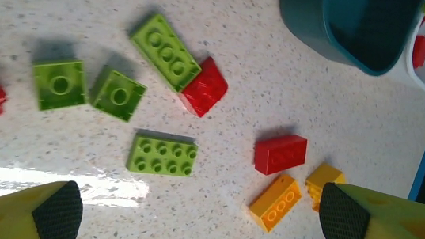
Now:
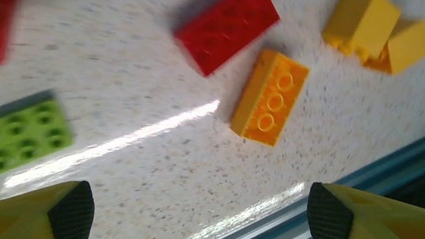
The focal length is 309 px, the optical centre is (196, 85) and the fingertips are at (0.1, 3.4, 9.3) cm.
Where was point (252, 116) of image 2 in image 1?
[269, 208]
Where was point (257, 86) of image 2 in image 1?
[277, 192]
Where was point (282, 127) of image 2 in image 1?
[276, 223]
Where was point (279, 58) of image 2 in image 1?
[294, 182]
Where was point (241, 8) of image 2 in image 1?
[294, 149]
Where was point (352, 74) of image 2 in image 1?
[307, 210]
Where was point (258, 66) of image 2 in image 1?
[278, 181]
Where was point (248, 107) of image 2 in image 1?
[269, 202]
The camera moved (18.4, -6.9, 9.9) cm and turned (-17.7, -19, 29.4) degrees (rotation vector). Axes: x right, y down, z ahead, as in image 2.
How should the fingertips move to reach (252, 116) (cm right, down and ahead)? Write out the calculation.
Same point in image 1: (269, 208)
Lens distortion: small
Without the rotation = (269, 208) rotated by (17.7, 19, -29.4) degrees = (415, 37)
Disparity in x = 415 - 252 = 163 px
Pixels from centre = 415 - 196 = 219 px
Depth = (focal length × move right - pixels from centre × move ahead) / disparity = (309 × 18.4 - 219 × 9.9) / 163 = (5685.6 - 2168.1) / 163 = 3517.5 / 163 = 21.6 cm
Right of the camera = (x - centre x) × depth / focal length = (252 - 196) × 21.6 / 309 = 3.9 cm
Down from the camera = (y - centre y) × depth / focal length = (116 - 85) × 21.6 / 309 = 2.2 cm
Offset = (right, down, depth) - fingertips = (3.9, 2.2, 21.6) - (0.1, 3.4, 9.3) = (3.8, -1.2, 12.3) cm
Between the fingers? no
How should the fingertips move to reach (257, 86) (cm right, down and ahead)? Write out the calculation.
Same point in image 1: (277, 192)
Lens distortion: small
Without the rotation = (277, 192) rotated by (17.7, 19, -29.4) degrees = (418, 17)
Disparity in x = 418 - 257 = 161 px
Pixels from centre = 418 - 196 = 222 px
Depth = (focal length × move right - pixels from centre × move ahead) / disparity = (309 × 18.4 - 222 × 9.9) / 161 = (5685.6 - 2197.8) / 161 = 3487.8 / 161 = 21.7 cm
Right of the camera = (x - centre x) × depth / focal length = (257 - 196) × 21.7 / 309 = 4.3 cm
Down from the camera = (y - centre y) × depth / focal length = (86 - 85) × 21.7 / 309 = 0.1 cm
Offset = (right, down, depth) - fingertips = (4.3, 0.1, 21.7) - (0.1, 3.4, 9.3) = (4.2, -3.3, 12.4) cm
Between the fingers? no
